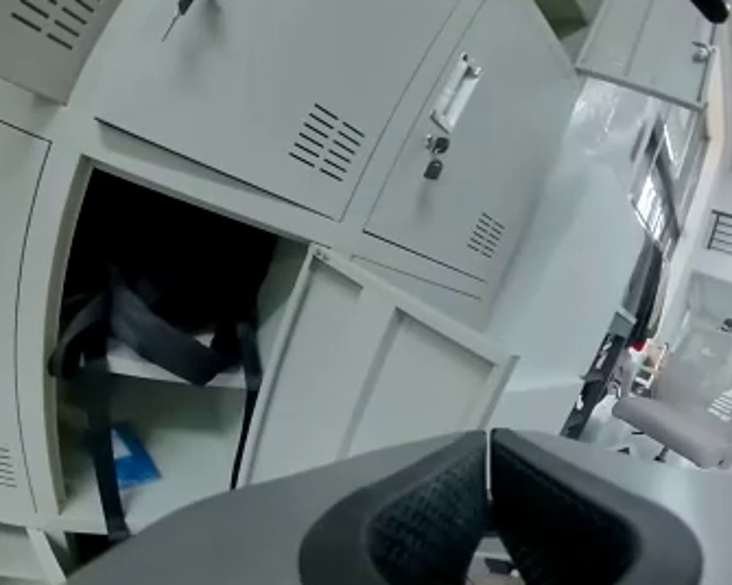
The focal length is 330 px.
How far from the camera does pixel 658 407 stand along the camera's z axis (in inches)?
35.79

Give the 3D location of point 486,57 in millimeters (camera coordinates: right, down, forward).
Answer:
(144, -333, 380)

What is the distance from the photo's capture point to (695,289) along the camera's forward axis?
3635 mm

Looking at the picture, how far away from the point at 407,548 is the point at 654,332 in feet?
8.983

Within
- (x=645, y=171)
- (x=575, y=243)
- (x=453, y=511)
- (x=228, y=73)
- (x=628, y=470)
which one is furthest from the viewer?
(x=645, y=171)

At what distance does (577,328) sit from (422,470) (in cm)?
78.7

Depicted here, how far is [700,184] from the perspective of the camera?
3.115m

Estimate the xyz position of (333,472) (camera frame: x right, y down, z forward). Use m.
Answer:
(-0.011, 0.049, 0.089)

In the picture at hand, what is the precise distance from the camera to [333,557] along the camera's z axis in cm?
5.6

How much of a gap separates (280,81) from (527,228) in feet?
1.531

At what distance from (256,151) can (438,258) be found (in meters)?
0.277

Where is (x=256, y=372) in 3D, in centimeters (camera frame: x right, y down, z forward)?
(-15.4, 10.9, 47.7)

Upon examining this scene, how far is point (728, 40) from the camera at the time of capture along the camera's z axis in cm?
159.2

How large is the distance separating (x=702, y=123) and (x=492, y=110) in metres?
5.435

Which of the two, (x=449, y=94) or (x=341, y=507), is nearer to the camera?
(x=341, y=507)

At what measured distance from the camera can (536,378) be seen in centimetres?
66.4

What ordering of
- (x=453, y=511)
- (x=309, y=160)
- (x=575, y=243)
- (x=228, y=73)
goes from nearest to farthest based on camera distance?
1. (x=453, y=511)
2. (x=228, y=73)
3. (x=309, y=160)
4. (x=575, y=243)

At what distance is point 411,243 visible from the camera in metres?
0.442

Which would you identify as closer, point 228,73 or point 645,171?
point 228,73

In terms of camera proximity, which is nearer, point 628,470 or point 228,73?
point 628,470

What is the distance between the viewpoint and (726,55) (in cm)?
175.5

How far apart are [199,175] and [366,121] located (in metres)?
0.178

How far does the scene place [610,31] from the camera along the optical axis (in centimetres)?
42.4
